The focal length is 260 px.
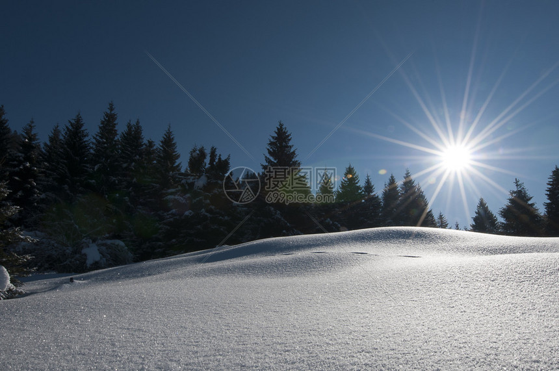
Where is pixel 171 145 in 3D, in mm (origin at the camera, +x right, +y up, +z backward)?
(-10428, 3883, -25078)

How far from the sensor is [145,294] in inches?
115

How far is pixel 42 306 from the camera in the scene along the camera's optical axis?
247 cm

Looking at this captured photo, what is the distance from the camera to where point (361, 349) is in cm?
135

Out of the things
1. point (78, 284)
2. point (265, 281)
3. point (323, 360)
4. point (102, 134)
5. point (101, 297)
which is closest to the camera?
point (323, 360)

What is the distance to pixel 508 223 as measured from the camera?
25.3 meters

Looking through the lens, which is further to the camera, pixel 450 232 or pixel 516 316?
pixel 450 232

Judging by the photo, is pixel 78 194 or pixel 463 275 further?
pixel 78 194

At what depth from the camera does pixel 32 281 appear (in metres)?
7.82

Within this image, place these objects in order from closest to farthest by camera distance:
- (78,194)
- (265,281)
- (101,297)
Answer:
(101,297), (265,281), (78,194)

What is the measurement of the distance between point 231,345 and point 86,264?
49.6 feet

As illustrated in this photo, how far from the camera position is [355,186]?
28484 millimetres

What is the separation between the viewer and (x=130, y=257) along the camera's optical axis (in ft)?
49.1

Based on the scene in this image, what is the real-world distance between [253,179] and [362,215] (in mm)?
12830

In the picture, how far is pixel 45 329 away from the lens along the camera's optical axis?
1.87m

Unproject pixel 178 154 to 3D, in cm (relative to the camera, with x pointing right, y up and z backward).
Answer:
(-992, 306, -2555)

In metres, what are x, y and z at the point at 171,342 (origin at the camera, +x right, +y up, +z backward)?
(-0.65, -0.95, -1.58)

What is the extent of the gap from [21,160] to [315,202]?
2091 centimetres

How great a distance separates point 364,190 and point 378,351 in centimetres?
3080

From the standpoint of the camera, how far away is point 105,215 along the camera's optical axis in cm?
1931

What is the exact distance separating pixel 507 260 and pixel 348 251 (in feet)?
8.39

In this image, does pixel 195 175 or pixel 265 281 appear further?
pixel 195 175

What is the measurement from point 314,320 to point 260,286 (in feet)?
4.68
